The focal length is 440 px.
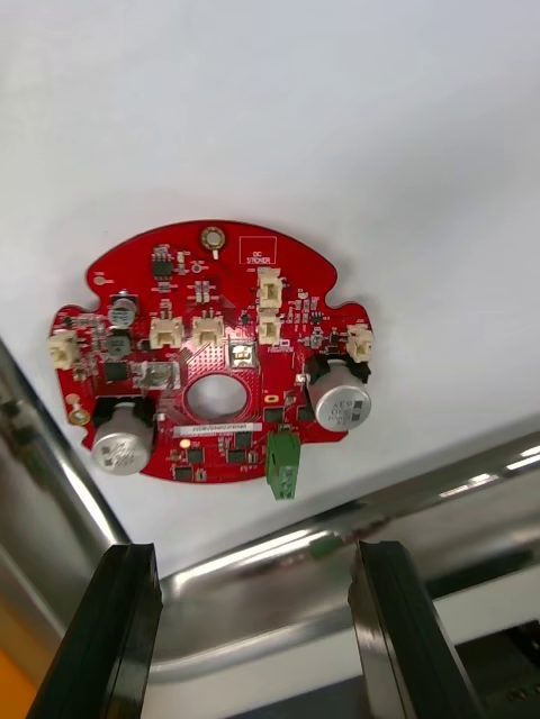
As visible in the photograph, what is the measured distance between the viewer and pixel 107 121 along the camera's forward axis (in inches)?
4.48

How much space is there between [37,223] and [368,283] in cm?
9.7

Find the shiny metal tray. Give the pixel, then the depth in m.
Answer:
[338, 540], 0.160 m

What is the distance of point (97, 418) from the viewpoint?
0.13 metres

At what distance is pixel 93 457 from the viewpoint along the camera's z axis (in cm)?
12.3

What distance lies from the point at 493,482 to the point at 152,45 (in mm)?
174

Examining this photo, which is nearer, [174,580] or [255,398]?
[255,398]

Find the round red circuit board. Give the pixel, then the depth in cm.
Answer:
(214, 355), 12.8 cm

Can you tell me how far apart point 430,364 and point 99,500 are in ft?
0.40

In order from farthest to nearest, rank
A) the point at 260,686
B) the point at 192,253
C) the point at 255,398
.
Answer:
the point at 260,686
the point at 255,398
the point at 192,253

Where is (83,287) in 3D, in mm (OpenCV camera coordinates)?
(-51, -18, 128)

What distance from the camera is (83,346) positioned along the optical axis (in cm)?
12.3

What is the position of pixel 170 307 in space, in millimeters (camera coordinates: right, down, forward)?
(-24, -11, 120)

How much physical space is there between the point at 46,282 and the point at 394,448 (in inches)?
5.03

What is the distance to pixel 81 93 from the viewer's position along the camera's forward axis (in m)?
0.11

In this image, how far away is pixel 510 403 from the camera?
0.520ft

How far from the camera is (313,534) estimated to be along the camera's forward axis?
0.16 m

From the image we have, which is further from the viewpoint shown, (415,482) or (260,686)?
(260,686)

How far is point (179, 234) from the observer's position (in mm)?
110
